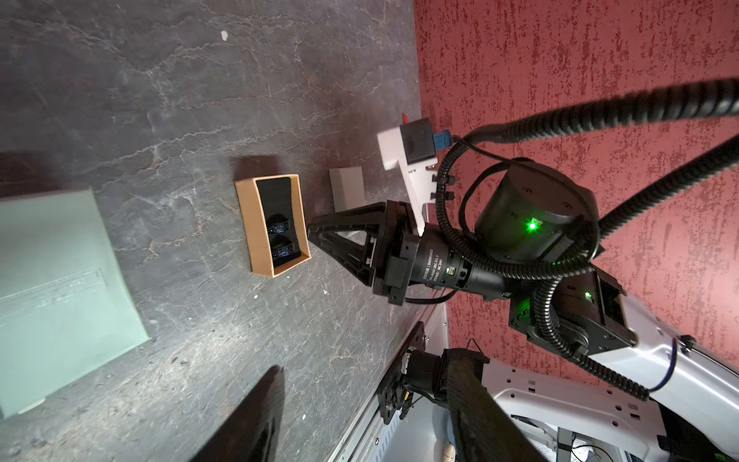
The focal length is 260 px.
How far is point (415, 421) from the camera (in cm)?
56.5
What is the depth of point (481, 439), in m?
0.070
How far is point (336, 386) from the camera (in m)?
0.332
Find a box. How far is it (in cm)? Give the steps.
Pixel: (265, 193)
Endpoints: (245, 231), (304, 219)
Apparent size = √((304 − 245)² + (231 − 219)²) = 60 px
Real size ≈ 5.2 cm
Distance = focal length × real size ÷ apparent size = 260 × 5.2 ÷ 60 = 22.5 cm
